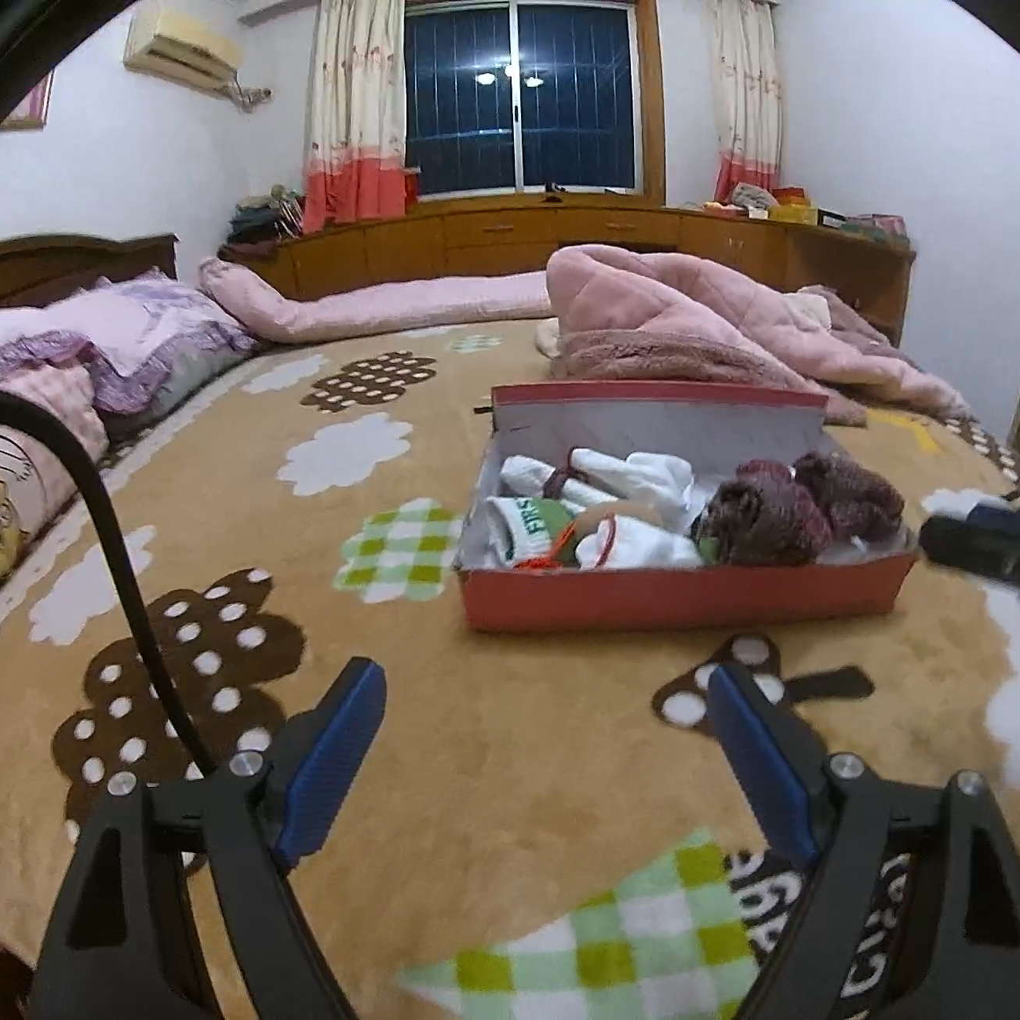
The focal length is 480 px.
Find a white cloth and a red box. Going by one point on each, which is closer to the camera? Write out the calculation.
White cloth: pixel (639, 543), depth: about 26.7 cm
Red box: pixel (718, 426), depth: about 35.9 cm
Compare the depths: 26.7 < 35.9
Closer: white cloth
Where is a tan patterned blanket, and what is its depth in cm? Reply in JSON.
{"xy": [526, 774], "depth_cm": 20.1}
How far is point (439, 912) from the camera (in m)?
0.147
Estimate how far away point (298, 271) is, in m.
1.860
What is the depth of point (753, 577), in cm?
23.6
